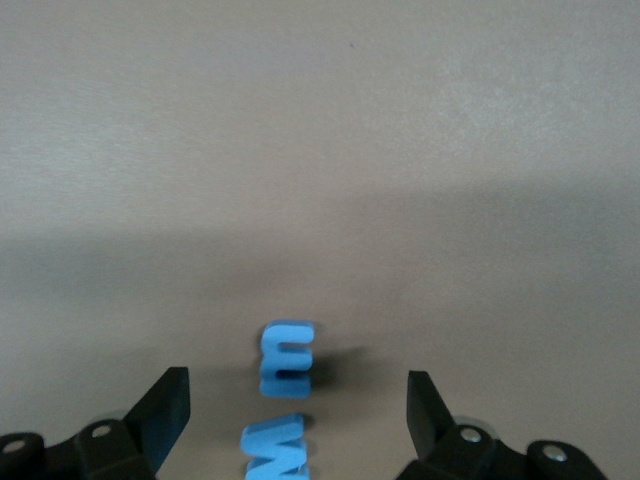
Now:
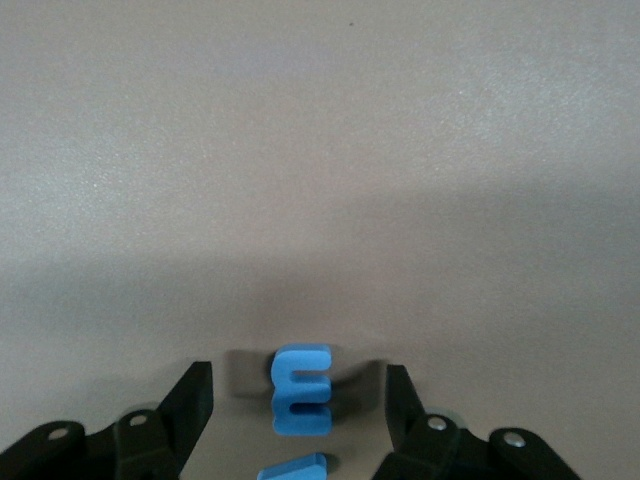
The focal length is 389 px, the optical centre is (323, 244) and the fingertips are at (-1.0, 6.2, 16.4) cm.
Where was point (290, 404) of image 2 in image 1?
[276, 371]
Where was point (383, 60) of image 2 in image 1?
[376, 79]
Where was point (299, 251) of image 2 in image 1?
[292, 240]
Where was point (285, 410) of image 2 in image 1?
[271, 375]
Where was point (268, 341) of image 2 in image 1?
[259, 316]
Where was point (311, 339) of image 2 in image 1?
[296, 316]
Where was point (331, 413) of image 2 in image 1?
[310, 379]
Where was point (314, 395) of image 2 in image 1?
[297, 364]
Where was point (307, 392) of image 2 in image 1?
[291, 361]
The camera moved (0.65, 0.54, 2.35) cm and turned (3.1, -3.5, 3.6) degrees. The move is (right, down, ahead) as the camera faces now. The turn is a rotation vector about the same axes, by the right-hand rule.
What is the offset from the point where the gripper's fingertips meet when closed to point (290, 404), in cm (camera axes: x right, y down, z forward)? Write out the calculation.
Same point in image 1: (276, 371)
Lens distortion: small
Corrected for the turn = (276, 371) rotated by (-3.1, 3.5, -3.6) degrees = (308, 396)
Shift in x = 308 - 290 = 18 px
Pixels from centre = 308 - 323 = -15 px
Depth = (focal length * move right - pixels from centre * move ahead) / shift = (389 * 0.65 - (-15) * 2.35) / 18 = (252.85 - (-35.25)) / 18 = 288.1 / 18 = 16.0 cm
Right of the camera = (x - centre x) * depth / focal length = (290 - 323) * 16.0 / 389 = -1.4 cm
Down from the camera = (y - centre y) * depth / focal length = (404 - 244) * 16.0 / 389 = 6.6 cm
Offset = (right, down, depth) - fingertips = (-1.4, 6.6, 16.0) - (-1.0, 6.2, 16.4) = (-0.4, 0.4, -0.4) cm
If I closed now, would that point be between the fingertips? yes
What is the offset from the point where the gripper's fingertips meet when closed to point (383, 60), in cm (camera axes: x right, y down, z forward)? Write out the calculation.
Same point in image 1: (376, 79)
Lens distortion: small
Corrected for the turn = (376, 79) rotated by (-3.1, 3.5, -3.6) degrees = (389, 98)
Shift in y = 98 - 60 = 38 px
Pixels from centre = 98 - 244 = -146 px
Depth = (focal length * move down - pixels from centre * move ahead) / shift = (389 * 0.54 - (-146) * 2.35) / 38 = (210.06 - (-343.1)) / 38 = 553.16 / 38 = 14.6 cm
Right of the camera = (x - centre x) * depth / focal length = (383 - 323) * 14.6 / 389 = 2.3 cm
Down from the camera = (y - centre y) * depth / focal length = (60 - 244) * 14.6 / 389 = -6.9 cm
Offset = (right, down, depth) - fingertips = (2.3, -6.9, 14.6) - (-1.0, 6.2, 16.4) = (3.3, -13.1, -1.8) cm
If I closed now, would that point be between the fingertips? no
